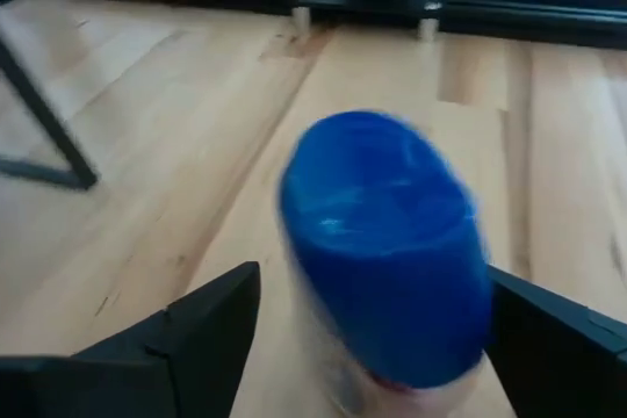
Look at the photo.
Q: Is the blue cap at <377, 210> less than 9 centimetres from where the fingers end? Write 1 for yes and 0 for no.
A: 1
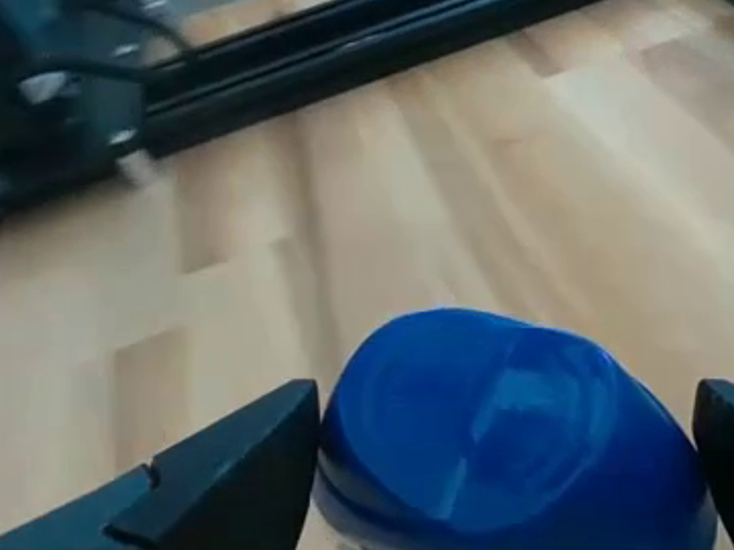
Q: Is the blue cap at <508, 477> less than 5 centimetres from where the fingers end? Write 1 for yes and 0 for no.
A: 1
